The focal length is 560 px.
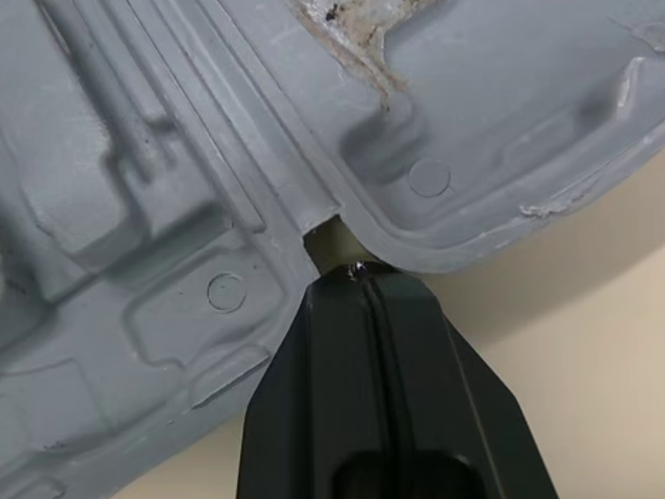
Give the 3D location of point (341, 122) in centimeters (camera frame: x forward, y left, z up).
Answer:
(10.5, -0.2, 2.4)

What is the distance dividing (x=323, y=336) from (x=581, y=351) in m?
0.061

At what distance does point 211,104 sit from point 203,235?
0.084 ft

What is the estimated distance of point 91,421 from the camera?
105 millimetres

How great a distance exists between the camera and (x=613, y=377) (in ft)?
0.357

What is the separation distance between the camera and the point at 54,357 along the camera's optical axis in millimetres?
108

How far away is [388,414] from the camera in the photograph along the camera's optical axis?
6.5 cm

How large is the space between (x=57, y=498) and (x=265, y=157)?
0.225 ft

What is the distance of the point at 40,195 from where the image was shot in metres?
0.107

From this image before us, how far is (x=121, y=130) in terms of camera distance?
111 millimetres

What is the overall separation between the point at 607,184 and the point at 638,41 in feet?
0.131

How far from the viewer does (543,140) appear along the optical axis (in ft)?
0.352

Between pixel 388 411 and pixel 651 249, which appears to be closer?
pixel 388 411

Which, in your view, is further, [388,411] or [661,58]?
[661,58]

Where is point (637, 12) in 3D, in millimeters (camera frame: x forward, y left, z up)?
(114, -61, 48)

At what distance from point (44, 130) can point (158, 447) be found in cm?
6.7

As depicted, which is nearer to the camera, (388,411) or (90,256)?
(388,411)

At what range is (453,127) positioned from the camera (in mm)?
111

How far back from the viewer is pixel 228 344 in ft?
0.350

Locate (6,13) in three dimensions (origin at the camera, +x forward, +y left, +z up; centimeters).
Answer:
(11.6, 7.1, 5.1)
